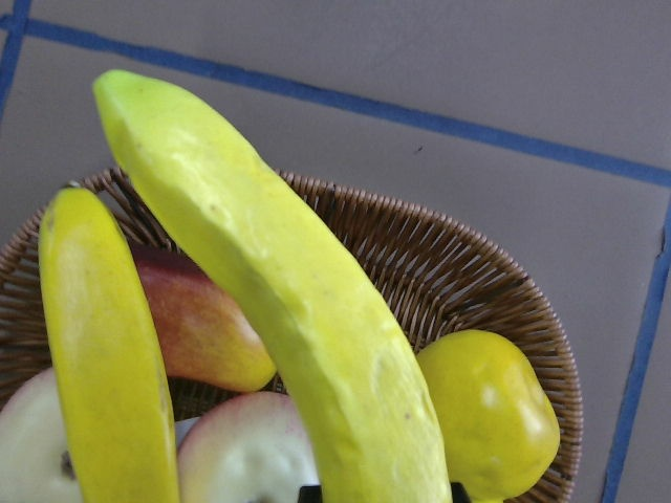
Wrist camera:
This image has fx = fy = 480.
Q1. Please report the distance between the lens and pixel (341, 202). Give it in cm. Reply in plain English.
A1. Pixel (341, 202) appears at a camera distance of 24.1 cm.

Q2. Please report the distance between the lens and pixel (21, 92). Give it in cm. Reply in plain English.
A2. Pixel (21, 92) appears at a camera distance of 27.9 cm.

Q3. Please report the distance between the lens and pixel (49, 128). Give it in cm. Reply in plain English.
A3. Pixel (49, 128) appears at a camera distance of 27.9 cm.

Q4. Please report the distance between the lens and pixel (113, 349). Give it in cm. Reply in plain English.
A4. Pixel (113, 349) appears at a camera distance of 15.7 cm.

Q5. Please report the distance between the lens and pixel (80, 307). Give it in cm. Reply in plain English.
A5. Pixel (80, 307) appears at a camera distance of 15.7 cm.

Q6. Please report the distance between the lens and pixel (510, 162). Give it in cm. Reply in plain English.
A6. Pixel (510, 162) appears at a camera distance of 28.6 cm.

